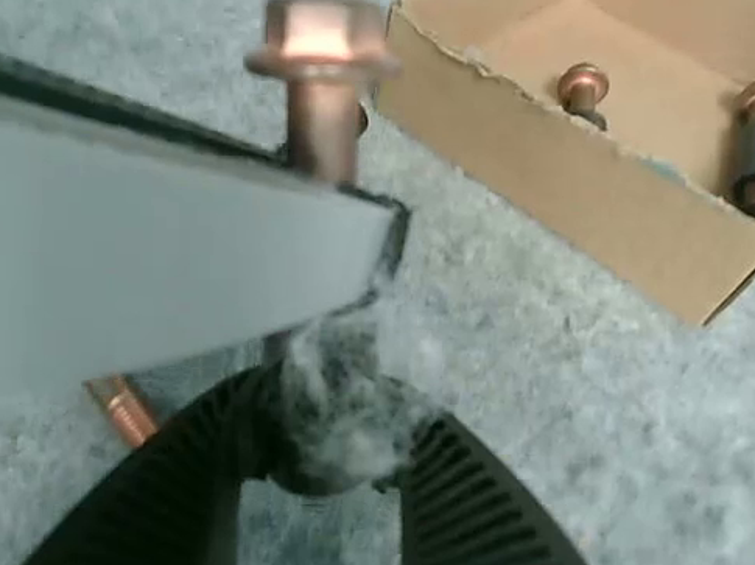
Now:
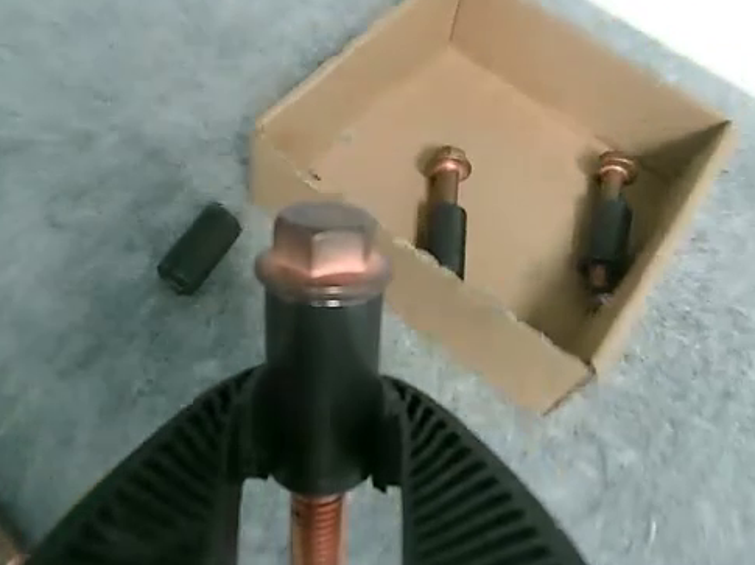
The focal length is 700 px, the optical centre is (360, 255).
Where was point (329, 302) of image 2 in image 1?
moved
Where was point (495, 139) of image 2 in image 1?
[628, 74]
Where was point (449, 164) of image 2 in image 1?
[584, 78]
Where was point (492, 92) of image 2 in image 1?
[621, 35]
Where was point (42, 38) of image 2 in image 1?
out of view
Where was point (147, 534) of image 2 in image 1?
on the gripper
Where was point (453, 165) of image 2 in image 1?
[589, 80]
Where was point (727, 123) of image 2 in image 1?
out of view
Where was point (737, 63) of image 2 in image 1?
out of view
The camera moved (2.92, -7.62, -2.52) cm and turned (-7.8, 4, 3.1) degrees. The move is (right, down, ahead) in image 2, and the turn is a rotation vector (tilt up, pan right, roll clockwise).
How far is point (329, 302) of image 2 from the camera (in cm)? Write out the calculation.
In image 1: it moved, so can't triangulate
Depth ≈ 9.9 cm
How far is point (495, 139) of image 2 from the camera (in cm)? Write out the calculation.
In image 1: (628, 74)
Lens distortion: small
Without the rotation = (628, 74) rotated by (7.8, -4, -3.1) degrees = (571, -40)
Disparity in y = -40 − 139 = -179 px
Pixels from centre = -40 − 255 = -295 px
Depth = (focal length × move down − pixels from centre × move ahead) ÷ disparity = (700 × (-7.62) − (-295) × (-2.52)) ÷ (-179) = (-5334 − 743.4) ÷ (-179) = -6077.4 ÷ (-179) = 34.0 cm
